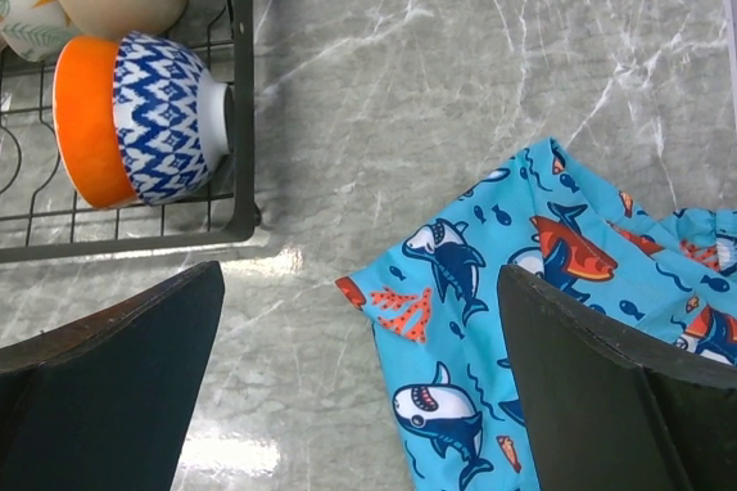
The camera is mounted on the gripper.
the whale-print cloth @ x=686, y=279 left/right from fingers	0.20 meters to the right.
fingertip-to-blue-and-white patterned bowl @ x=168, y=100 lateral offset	0.12 meters to the left.
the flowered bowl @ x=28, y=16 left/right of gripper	Left.
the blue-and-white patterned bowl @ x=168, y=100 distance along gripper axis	0.16 meters.
